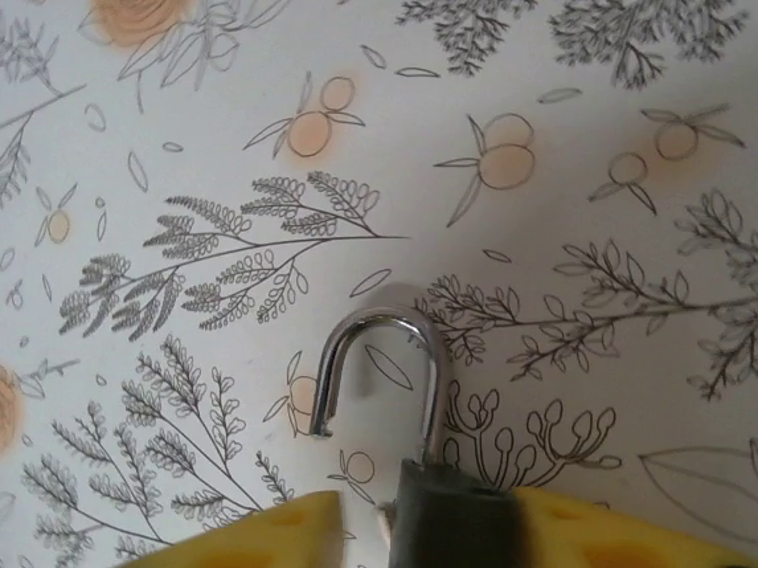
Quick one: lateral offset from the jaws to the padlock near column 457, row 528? The lateral shift required before the jaws line up with the padlock near column 457, row 528 is 0.2 inches to the right.
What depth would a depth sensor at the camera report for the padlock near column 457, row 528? From the lens, the padlock near column 457, row 528 is about 3.4 inches away.
